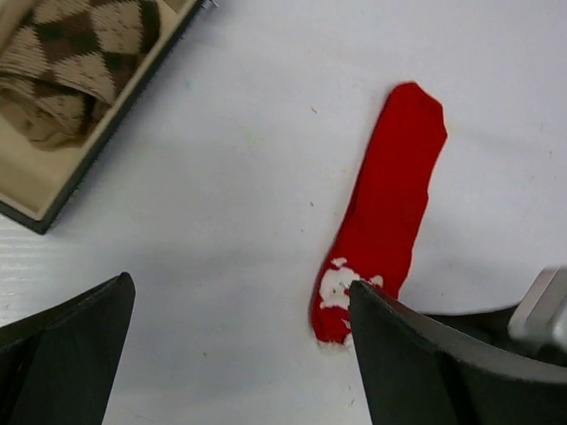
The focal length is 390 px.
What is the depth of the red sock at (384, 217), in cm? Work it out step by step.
Physical span ≈ 24.1 cm
Opposite edges: (337, 343), (430, 96)
Span in pixels = √((430 − 337)² + (343 − 96)²) = 264 px
Distance from the camera = focal length × physical span ÷ span in pixels = 390 × 24.1 ÷ 264 = 35.6 cm
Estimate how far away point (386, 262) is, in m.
0.339
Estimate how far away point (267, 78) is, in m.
0.294
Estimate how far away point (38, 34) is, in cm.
18.5
